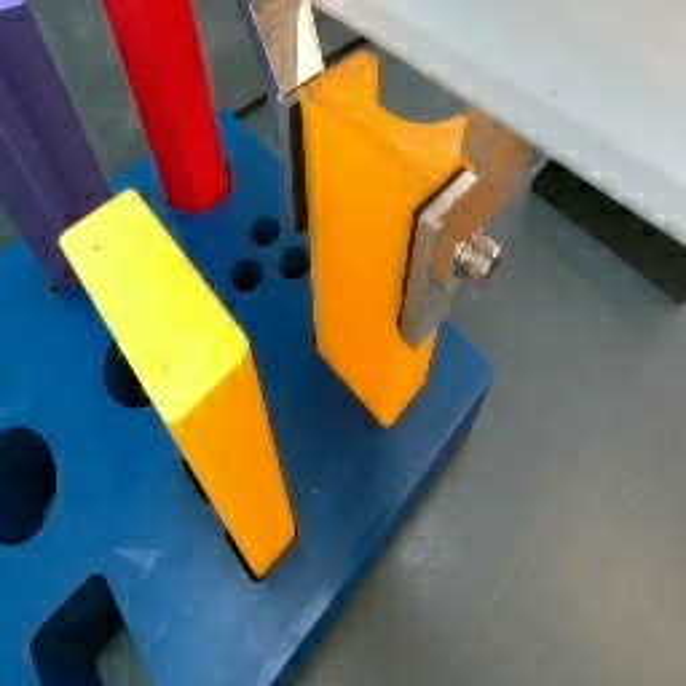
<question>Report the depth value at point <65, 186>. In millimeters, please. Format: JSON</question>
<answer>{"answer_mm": 191}</answer>
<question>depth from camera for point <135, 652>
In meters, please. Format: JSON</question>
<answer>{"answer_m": 0.195}</answer>
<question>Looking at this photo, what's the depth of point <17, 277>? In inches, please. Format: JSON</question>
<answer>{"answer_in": 9.0}</answer>
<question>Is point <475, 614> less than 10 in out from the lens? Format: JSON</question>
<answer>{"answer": true}</answer>
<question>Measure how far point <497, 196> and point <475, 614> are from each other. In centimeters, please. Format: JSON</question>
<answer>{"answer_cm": 16.1}</answer>
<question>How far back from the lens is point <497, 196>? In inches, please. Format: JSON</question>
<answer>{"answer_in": 3.8}</answer>
